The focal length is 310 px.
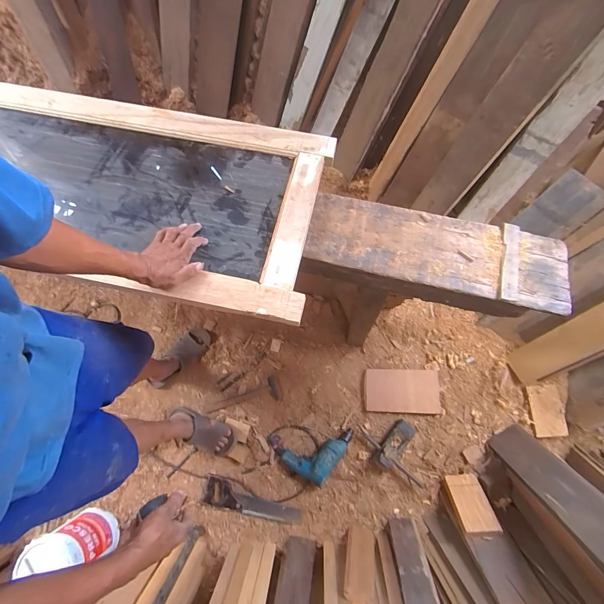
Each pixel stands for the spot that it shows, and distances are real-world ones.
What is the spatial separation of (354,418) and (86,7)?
1.647 metres

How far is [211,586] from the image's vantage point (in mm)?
964

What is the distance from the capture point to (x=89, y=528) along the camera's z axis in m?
0.972

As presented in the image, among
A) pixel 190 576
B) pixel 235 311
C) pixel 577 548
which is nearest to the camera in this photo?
pixel 235 311

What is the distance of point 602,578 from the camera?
0.691 metres

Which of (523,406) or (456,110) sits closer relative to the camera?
(456,110)

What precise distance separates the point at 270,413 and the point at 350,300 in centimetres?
53.0

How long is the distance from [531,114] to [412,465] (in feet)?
3.492

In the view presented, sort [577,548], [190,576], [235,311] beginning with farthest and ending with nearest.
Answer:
1. [190,576]
2. [577,548]
3. [235,311]

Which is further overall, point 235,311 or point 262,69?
point 262,69

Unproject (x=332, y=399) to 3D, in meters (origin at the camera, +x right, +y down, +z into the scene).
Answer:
(0.114, 0.364, 1.164)

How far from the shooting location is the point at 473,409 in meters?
1.088

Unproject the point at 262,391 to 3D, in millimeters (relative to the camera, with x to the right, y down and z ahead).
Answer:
(-149, 337, 1189)

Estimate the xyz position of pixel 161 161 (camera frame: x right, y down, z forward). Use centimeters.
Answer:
(-33.5, -33.5, 74.9)

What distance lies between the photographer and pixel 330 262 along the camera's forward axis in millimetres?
694

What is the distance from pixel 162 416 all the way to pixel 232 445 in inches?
12.05

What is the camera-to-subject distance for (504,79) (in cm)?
75.6

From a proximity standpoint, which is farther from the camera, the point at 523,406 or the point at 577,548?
the point at 523,406

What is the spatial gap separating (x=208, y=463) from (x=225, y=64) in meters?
1.350

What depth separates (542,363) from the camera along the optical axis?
1033 mm

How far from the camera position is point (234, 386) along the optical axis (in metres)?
1.199

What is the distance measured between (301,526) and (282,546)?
79 mm

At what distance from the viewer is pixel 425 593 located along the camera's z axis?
75.6 cm
